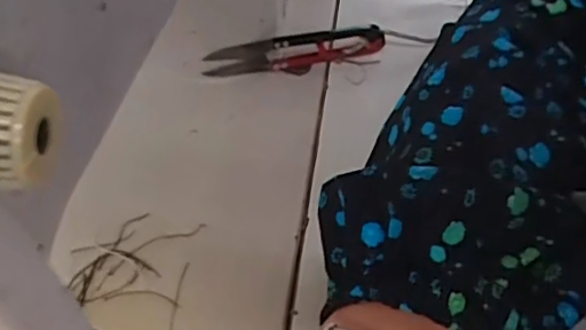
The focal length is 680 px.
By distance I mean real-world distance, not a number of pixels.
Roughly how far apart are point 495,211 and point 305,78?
0.589ft

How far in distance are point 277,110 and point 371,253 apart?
0.494 ft

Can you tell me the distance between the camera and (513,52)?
300 millimetres

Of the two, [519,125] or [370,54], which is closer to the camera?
[519,125]

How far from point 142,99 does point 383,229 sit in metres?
0.161

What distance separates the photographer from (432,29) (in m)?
0.451

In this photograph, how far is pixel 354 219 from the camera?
27.1 centimetres

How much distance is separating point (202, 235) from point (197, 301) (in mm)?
35

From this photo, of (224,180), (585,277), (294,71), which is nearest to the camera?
(585,277)

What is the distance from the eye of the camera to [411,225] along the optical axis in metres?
0.249

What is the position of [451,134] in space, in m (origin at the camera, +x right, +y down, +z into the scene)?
(0.067, -0.013, 0.286)

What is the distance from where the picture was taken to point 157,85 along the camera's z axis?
363mm

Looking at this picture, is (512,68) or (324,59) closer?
(512,68)

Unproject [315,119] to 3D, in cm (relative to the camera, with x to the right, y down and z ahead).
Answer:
(1.3, -2.5, 38.0)

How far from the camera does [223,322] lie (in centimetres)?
30.1

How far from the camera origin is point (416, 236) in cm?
24.8

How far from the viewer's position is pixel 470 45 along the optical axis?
1.014 ft

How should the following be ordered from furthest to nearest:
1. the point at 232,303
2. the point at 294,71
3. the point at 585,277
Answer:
the point at 294,71
the point at 232,303
the point at 585,277

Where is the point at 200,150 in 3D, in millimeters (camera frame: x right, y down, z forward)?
(-49, -8, 358)

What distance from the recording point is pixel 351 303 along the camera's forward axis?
24.7 cm

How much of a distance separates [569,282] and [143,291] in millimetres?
182

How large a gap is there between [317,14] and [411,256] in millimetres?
236

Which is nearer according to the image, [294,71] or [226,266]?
[226,266]
